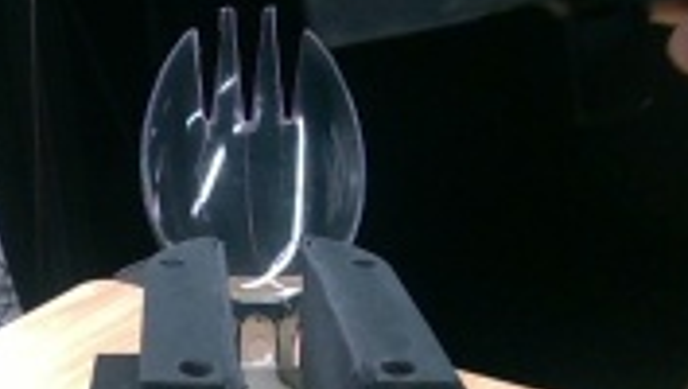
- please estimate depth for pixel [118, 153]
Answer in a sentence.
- The depth of pixel [118, 153] is 1.61 m.
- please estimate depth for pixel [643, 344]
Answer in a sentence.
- The depth of pixel [643, 344] is 1.21 m.
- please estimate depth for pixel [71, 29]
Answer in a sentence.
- The depth of pixel [71, 29] is 1.49 m.
